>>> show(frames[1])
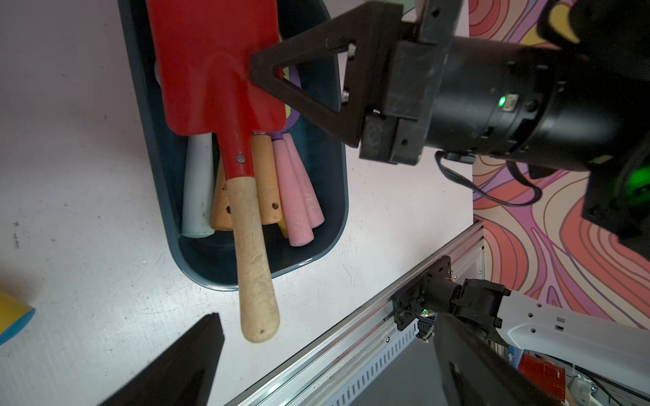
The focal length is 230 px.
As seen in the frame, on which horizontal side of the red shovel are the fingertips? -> Right.
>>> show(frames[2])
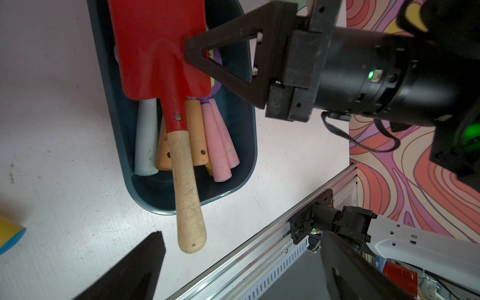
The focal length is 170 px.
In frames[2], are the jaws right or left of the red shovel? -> Right.
